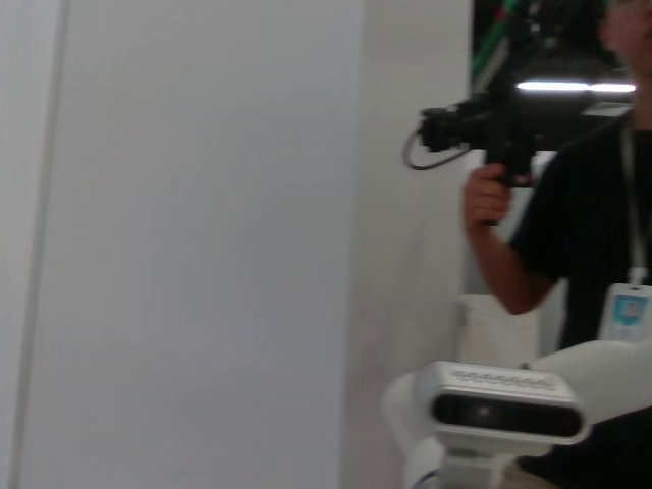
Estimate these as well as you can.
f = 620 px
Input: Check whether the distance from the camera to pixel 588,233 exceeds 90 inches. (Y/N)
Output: N.
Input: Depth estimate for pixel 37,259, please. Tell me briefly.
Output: 30.7 inches from the camera.
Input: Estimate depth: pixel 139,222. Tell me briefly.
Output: I'd estimate 31.3 inches.
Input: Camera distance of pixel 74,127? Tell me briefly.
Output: Roughly 31.8 inches.
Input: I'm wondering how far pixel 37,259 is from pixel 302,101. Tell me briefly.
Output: Around 15.4 inches, point to point.
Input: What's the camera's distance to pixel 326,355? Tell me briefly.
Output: That's 30.7 inches.
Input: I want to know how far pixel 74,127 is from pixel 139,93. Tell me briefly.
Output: Close to 3.7 inches.
